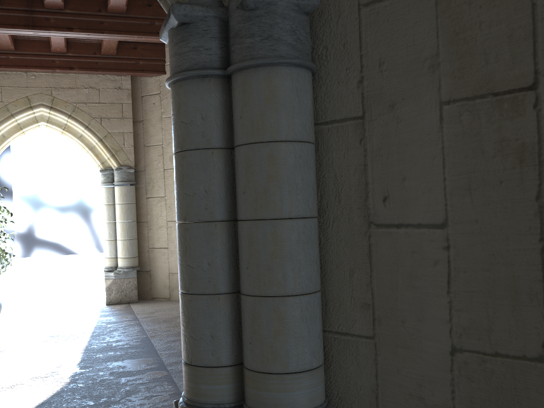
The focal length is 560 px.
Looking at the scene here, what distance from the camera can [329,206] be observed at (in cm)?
183

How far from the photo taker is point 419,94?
1.62 metres

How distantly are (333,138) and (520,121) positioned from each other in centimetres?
57

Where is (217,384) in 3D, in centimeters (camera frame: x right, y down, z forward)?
(-17, 57, 177)

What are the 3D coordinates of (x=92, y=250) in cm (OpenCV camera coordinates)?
(-285, 73, 882)

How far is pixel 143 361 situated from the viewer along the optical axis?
4172mm

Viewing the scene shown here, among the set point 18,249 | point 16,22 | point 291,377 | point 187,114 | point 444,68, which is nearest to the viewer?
point 444,68

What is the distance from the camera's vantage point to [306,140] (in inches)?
68.1

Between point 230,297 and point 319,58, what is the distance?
83 centimetres

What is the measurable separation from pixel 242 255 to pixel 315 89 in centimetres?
60

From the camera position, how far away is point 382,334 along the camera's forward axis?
1.71m

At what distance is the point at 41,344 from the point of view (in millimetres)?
4918

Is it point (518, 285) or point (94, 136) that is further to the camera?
point (94, 136)

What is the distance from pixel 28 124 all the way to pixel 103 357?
12.6 feet

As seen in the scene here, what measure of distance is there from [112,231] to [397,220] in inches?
241

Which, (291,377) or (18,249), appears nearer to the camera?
(291,377)

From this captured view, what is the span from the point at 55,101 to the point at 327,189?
600cm

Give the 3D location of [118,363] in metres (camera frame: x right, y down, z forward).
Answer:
(-1.15, 1.20, 4.16)

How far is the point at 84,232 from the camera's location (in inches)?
346

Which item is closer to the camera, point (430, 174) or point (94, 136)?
point (430, 174)

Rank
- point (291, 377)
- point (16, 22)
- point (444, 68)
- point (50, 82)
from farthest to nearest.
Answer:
point (50, 82), point (16, 22), point (291, 377), point (444, 68)

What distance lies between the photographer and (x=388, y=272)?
5.54 feet

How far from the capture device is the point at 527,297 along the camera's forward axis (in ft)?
4.68
